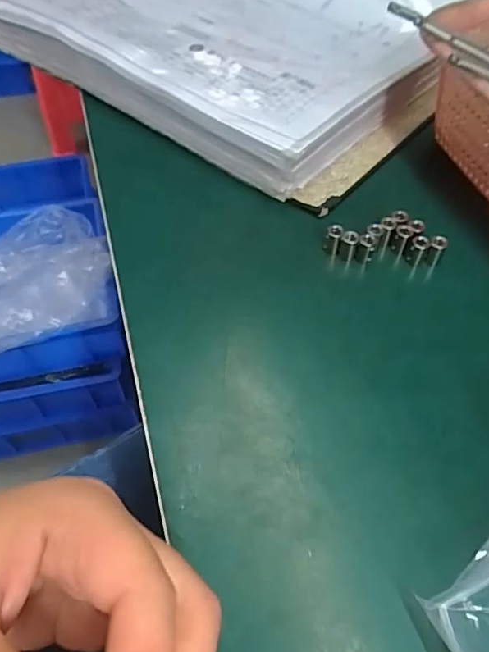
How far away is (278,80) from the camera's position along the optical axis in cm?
34.8

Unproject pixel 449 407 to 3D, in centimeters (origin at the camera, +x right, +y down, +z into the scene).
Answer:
(10.1, 4.0, 24.0)

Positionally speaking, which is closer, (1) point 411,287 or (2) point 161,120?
(1) point 411,287

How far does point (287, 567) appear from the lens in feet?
0.636

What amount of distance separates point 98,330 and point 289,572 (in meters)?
0.657

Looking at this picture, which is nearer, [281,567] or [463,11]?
[281,567]

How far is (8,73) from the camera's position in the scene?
150.1 cm

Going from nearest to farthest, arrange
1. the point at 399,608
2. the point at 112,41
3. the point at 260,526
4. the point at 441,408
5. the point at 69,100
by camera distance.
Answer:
1. the point at 399,608
2. the point at 260,526
3. the point at 441,408
4. the point at 112,41
5. the point at 69,100

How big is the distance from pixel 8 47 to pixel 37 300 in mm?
463

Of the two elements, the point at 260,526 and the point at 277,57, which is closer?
the point at 260,526

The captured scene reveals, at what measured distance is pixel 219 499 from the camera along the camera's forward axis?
0.212 m

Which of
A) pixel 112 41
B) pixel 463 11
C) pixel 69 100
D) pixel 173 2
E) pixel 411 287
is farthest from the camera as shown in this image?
pixel 69 100

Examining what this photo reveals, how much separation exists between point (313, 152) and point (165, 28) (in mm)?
168

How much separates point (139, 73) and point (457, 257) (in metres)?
0.243

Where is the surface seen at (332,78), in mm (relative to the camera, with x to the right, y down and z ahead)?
(62, -172, 359)

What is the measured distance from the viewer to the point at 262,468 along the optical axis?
218mm

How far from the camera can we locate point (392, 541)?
198 mm

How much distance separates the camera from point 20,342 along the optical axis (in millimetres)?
764

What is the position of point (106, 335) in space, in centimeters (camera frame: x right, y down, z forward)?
(-21.7, 1.6, 80.6)

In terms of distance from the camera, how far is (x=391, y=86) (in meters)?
0.358

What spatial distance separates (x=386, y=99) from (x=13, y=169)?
1.042 meters

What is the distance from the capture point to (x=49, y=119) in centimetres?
139.1
